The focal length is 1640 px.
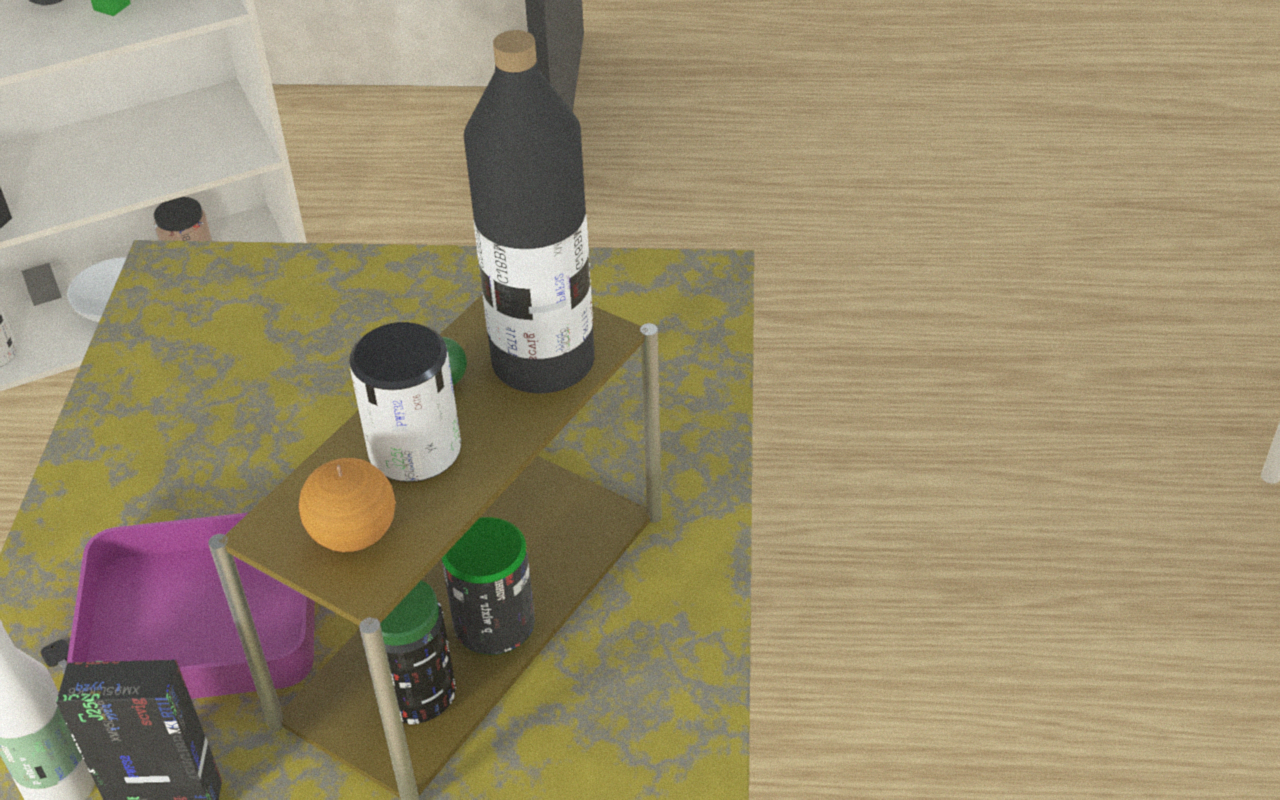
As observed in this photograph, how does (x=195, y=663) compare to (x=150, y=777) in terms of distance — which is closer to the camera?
(x=150, y=777)

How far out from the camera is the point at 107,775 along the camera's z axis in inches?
51.74

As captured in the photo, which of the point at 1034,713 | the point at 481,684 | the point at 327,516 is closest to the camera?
the point at 327,516

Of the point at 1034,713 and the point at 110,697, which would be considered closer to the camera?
the point at 110,697

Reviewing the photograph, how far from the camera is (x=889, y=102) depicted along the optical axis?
3.169 m

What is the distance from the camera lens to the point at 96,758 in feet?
4.254

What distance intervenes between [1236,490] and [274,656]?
5.192 feet

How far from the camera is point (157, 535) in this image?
1548mm

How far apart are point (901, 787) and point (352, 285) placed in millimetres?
946

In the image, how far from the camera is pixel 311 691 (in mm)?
1442

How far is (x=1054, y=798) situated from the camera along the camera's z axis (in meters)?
2.087

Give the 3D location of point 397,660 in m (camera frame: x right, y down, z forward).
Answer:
(-0.199, 0.214, 1.343)

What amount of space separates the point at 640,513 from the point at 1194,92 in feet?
6.697

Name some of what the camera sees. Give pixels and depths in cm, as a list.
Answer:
- box (138, 730): 127.0 cm
- bottle (530, 224): 123.3 cm

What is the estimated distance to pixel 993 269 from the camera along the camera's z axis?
9.232ft

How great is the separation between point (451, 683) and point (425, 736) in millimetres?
50

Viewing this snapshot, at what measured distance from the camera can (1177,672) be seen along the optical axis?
221.8cm

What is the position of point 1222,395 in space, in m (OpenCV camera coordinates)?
(0.920, -0.007, 2.586)
